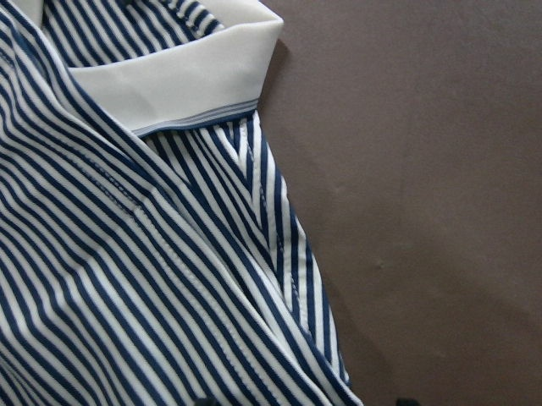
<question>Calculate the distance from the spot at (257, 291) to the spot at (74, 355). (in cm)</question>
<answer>Approx. 8.0 cm</answer>
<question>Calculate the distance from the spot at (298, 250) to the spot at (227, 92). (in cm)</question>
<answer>Approx. 7.5 cm</answer>
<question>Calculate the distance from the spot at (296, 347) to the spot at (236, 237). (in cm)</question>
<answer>Approx. 5.0 cm</answer>
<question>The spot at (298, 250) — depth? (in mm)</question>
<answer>Approx. 160 mm</answer>
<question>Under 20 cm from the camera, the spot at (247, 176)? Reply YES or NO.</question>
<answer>YES</answer>
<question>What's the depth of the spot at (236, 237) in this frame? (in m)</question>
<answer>Approx. 0.165 m</answer>
